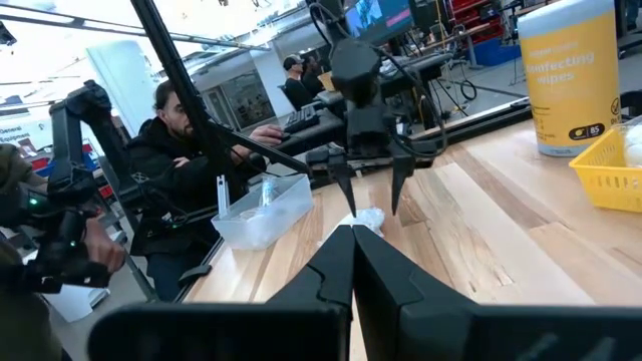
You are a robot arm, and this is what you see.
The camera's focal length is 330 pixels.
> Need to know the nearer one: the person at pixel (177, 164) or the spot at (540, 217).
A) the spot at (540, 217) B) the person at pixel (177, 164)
A)
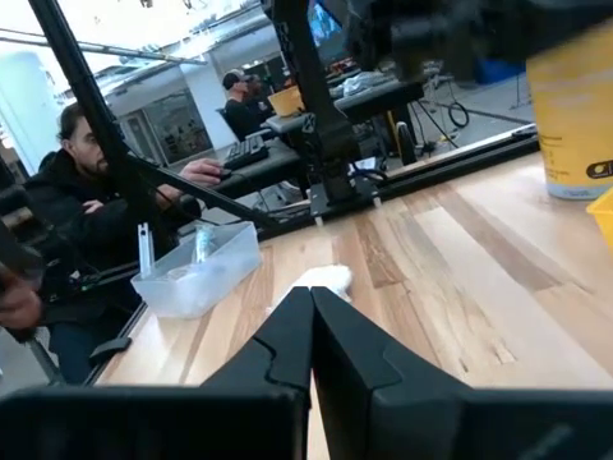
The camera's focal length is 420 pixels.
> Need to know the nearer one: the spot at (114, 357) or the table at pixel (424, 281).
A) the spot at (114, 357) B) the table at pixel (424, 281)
B)
